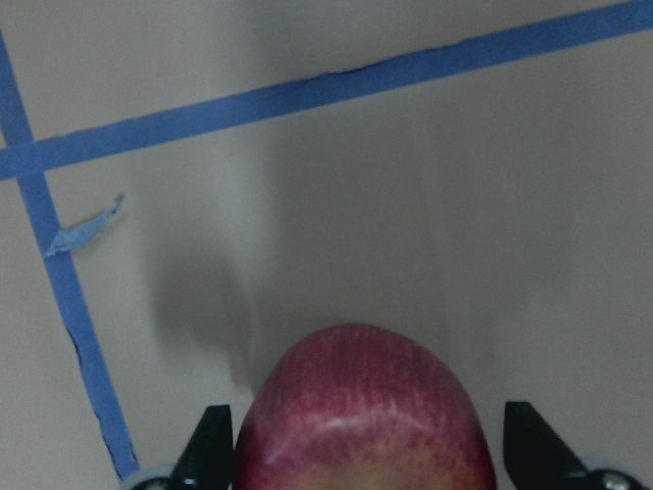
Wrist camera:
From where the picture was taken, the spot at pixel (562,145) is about 0.155 meters away.
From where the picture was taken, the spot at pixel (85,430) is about 0.170 meters away.
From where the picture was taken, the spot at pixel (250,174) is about 0.155 meters away.
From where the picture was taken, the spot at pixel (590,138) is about 0.155 meters away.
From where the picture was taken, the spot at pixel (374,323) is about 0.165 meters away.
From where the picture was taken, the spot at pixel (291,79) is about 0.150 meters away.
